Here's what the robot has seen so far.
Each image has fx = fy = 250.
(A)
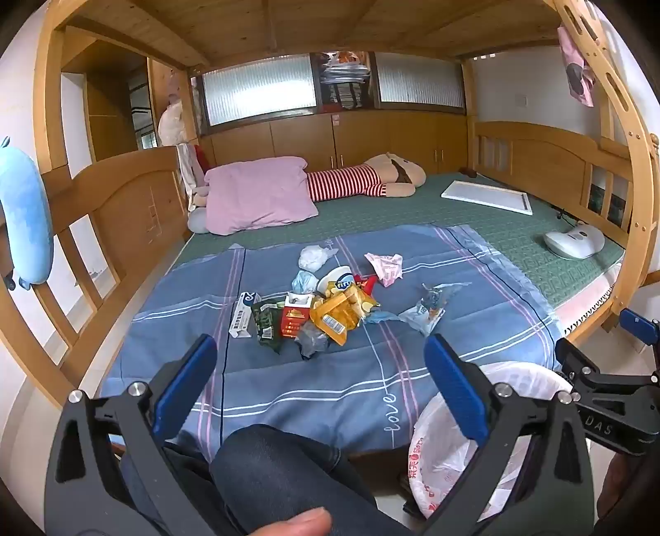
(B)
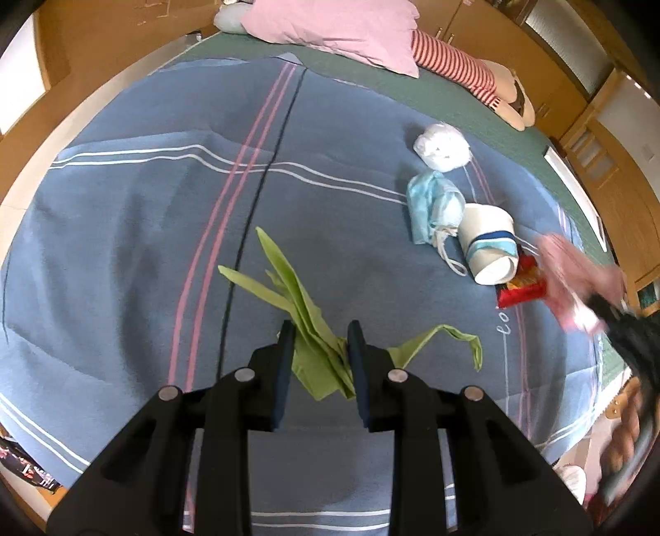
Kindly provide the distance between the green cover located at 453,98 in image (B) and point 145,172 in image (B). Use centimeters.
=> 78.3
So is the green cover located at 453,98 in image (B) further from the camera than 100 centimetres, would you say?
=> No
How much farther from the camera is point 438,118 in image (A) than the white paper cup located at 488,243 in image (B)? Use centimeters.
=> 124.5
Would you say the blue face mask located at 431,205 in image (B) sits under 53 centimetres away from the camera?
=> Yes
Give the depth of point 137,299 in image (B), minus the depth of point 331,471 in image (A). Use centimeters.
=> -7.5
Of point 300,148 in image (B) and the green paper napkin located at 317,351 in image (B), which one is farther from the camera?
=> point 300,148 in image (B)
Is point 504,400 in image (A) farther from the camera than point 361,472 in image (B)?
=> No
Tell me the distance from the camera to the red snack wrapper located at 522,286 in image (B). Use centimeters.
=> 22.6
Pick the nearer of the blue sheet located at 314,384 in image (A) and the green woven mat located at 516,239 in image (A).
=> blue sheet
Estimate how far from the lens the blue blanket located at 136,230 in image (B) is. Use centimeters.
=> 17.8
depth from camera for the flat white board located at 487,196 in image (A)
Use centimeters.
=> 112.5
